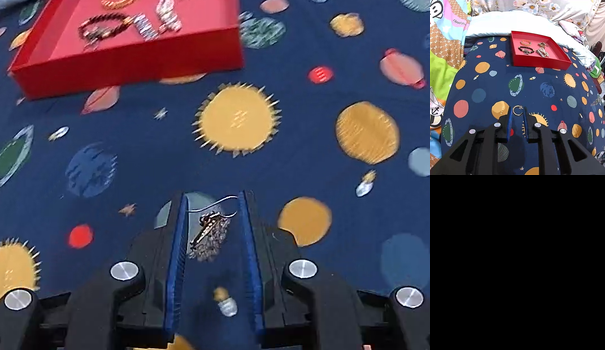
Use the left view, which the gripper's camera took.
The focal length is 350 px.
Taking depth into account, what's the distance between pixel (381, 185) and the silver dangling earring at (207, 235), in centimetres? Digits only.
12.9
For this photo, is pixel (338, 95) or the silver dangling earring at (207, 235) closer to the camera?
silver dangling earring at (207, 235)
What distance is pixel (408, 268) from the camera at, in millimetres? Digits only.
202
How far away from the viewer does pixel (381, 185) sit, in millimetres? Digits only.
236
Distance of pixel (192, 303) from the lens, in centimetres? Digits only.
21.9
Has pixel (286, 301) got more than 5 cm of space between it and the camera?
Yes.
